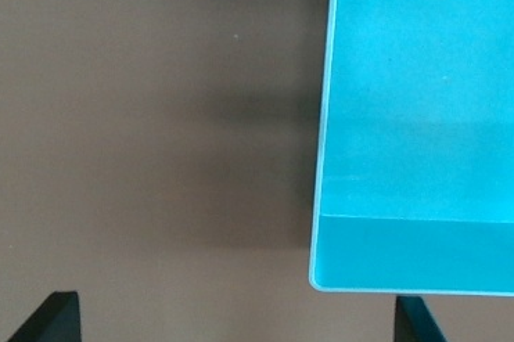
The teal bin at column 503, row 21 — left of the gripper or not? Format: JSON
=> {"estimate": false}
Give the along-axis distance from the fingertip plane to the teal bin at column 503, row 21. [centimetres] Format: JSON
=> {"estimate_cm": 31.3}
